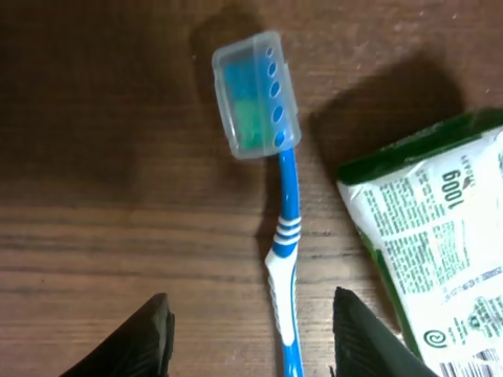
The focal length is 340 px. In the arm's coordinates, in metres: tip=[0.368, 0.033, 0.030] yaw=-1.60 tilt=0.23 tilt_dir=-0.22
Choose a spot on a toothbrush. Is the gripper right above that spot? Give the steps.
Toothbrush: pixel (290, 199)
Going straight down, the gripper lands at: (234, 254)
Offset right in the picture ≈ 0.020 m
Offset up in the picture ≈ 0.025 m
Picture right, in the arm's axes = (cos(yaw), sin(yaw)) = (cos(-1.60), sin(-1.60)) = (-0.029, -1.000)
Picture up, in the arm's axes = (-sin(yaw), cos(yaw)) = (1.000, -0.029)
Move = offset right * picture right + offset up * picture up = 0.020 * (-0.029, -1.000) + 0.025 * (1.000, -0.029) = (0.024, -0.021) m
New position = tip + move = (0.368, 0.033) + (0.024, -0.021) = (0.392, 0.012) m
Distance to move = sqrt(0.024^2 + (-0.021)^2) = 0.032 m
Lined up (within 0.02 m)? 0.032 >= 0.02, so no
